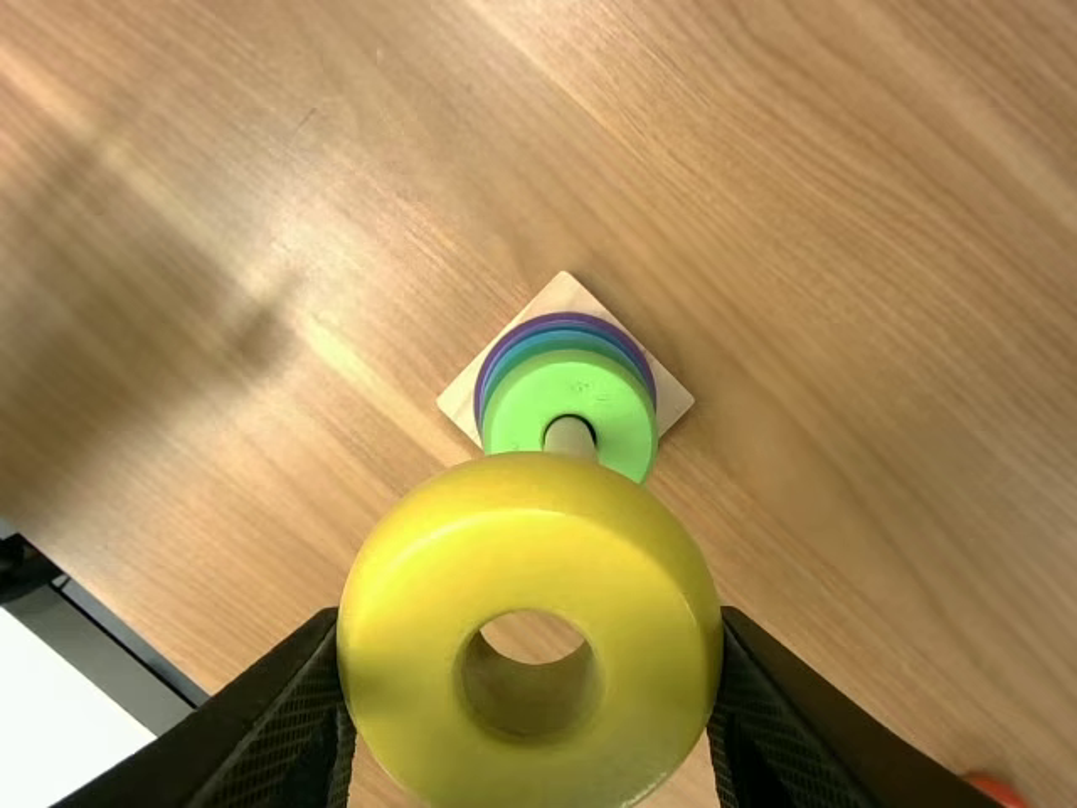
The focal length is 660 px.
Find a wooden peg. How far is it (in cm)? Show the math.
Location: (571, 438)
Endpoints: (545, 431), (595, 441)
Apparent span = sqrt((595 - 545)^2 + (441 - 431)^2) = 51 px
Physical span ≈ 1.4 cm
Distance from the camera = focal length * physical span / apparent span = 660 * 1.4 / 51 = 18.1 cm
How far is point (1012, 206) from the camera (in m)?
0.29
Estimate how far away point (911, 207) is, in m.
0.30
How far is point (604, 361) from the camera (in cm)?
19.6
